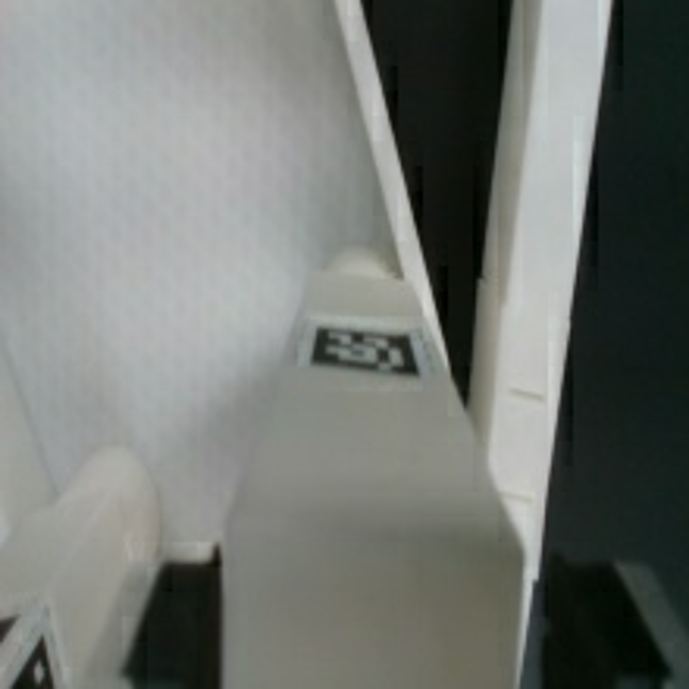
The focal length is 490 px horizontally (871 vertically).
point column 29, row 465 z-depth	188 millimeters
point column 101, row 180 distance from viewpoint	179 millimeters
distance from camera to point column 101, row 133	177 millimeters
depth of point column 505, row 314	156 millimeters
